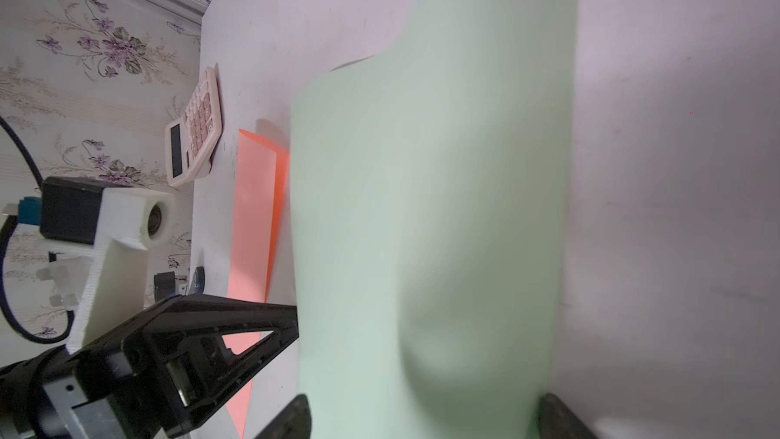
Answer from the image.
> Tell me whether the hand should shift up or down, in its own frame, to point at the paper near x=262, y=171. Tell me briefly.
It's up.
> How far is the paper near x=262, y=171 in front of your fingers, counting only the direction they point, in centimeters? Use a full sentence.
Counting only the direction the gripper points, the paper near x=262, y=171 is ahead of the jaw tips by 20.4 centimeters.
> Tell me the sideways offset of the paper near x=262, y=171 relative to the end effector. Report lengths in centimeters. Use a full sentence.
Relative to the jaws, the side-to-side position of the paper near x=262, y=171 is 14.7 centimeters to the left.
